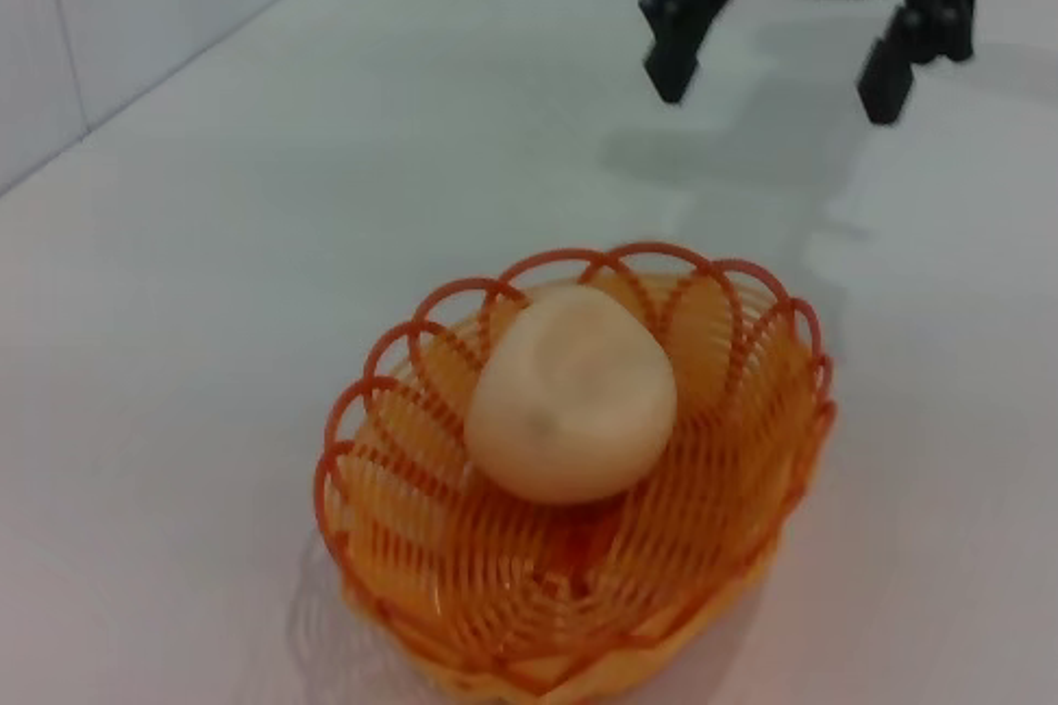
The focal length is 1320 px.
<question>Grasp planning: width of the pastry in mm?</question>
<answer>~56 millimetres</answer>
<question>Compute the depth of the basket in camera coordinates. (in mm)</question>
<answer>~364 millimetres</answer>
